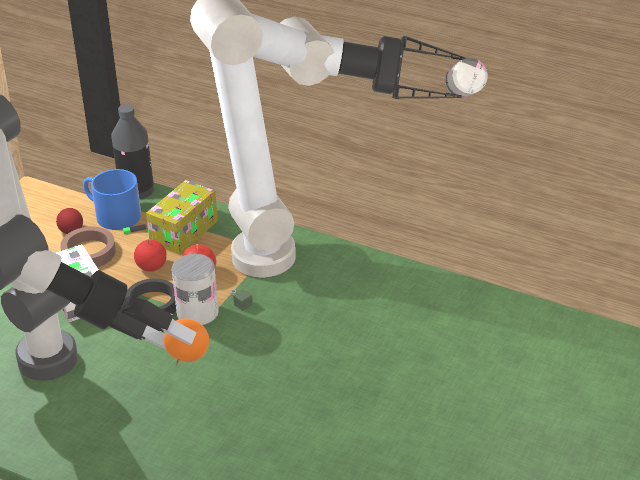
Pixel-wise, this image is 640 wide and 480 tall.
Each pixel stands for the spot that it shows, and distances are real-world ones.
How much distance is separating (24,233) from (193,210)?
2.171 feet

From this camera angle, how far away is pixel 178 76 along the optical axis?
477.0cm

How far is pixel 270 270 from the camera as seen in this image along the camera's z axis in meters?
2.54

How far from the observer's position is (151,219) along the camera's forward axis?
2.60 m

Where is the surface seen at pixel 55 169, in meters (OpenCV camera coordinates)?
(-0.825, -0.220, 4.340)

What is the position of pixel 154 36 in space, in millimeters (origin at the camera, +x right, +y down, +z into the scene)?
(-594, -731, 4998)

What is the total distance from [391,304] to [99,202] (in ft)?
1.98

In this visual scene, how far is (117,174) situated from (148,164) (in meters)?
0.07

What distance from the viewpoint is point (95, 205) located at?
266.8 cm

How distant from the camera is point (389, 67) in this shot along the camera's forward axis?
8.237ft

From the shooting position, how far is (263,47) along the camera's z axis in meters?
2.34

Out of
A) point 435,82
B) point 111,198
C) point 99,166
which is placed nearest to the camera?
point 111,198

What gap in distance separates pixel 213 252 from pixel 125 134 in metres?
0.32

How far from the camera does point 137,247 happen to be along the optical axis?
2.55m

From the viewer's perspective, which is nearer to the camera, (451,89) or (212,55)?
(212,55)

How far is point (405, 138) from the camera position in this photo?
14.519 feet

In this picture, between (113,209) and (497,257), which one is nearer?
(113,209)
